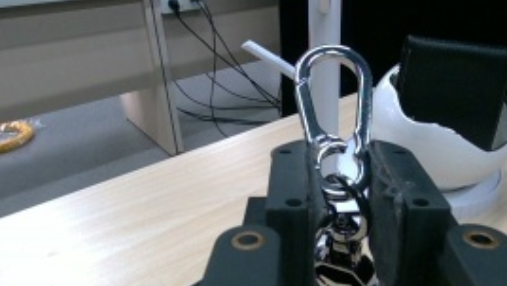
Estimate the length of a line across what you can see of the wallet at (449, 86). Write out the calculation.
Actual span ~ 9.8 cm
Opposite edges: (398, 74), (504, 100)
Span in the image = sqrt((504 - 398)**2 + (100 - 74)**2) = 109 px
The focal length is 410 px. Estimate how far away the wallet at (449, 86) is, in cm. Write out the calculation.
Distance = focal length * actual span / span in the image = 410 * 9.8 / 109 = 36.9 cm
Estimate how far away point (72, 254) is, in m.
0.330
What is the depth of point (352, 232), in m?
0.090
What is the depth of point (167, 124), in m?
1.722
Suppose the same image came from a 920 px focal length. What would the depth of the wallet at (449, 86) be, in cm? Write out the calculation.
Distance = focal length * actual span / span in the image = 920 * 9.8 / 109 = 82.7 cm
